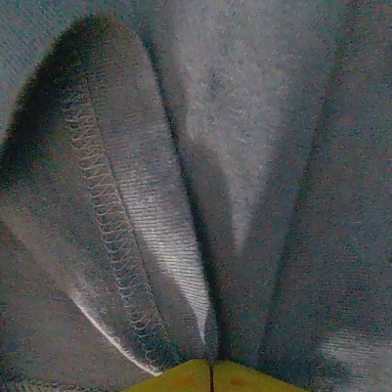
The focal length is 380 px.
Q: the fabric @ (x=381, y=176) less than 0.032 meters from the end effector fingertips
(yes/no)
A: No
